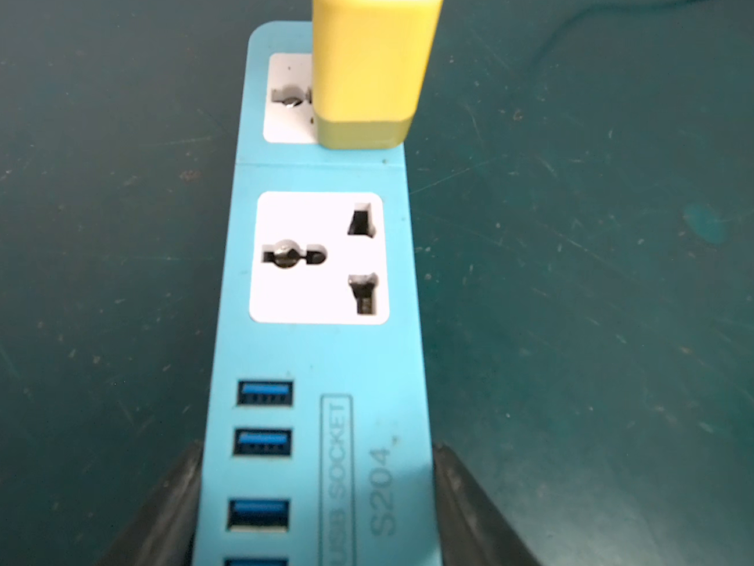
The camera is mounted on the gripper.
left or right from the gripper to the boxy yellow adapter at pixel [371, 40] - right
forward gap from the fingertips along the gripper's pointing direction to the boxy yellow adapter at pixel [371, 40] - 0.030 metres
